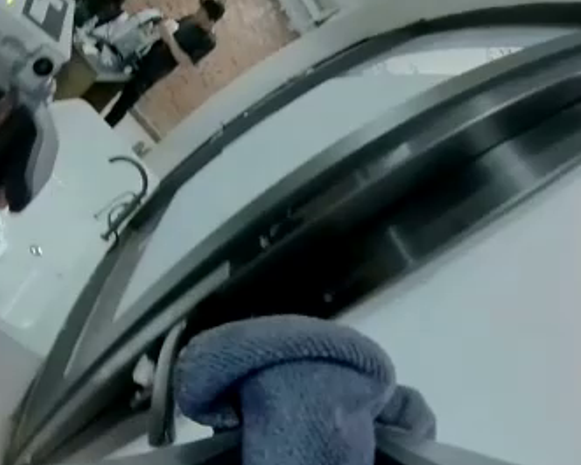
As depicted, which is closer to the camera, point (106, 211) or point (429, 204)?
point (429, 204)

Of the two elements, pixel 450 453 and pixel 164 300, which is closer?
pixel 450 453

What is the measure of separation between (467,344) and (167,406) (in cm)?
19.8

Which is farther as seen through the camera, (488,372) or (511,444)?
(488,372)

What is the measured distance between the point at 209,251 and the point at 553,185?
1.127 ft

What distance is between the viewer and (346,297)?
7.79 inches

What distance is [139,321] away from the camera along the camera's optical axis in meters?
0.30

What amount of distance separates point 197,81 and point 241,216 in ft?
12.61

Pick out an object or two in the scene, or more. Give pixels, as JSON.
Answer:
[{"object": "cloth", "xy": [299, 457]}]

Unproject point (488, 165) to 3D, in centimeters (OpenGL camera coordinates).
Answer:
(18.0, 7.2, -21.1)

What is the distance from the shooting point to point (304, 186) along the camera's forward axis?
27.8 centimetres

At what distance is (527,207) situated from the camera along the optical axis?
0.17 meters

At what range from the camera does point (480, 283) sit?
0.15m

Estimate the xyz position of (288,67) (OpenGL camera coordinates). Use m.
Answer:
(-0.042, 1.564, -2.429)

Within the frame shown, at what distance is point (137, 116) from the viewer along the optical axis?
3355 mm

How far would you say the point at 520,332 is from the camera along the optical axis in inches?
4.30

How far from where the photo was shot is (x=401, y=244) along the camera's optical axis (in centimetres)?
20.3

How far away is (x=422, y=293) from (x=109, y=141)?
1931 millimetres
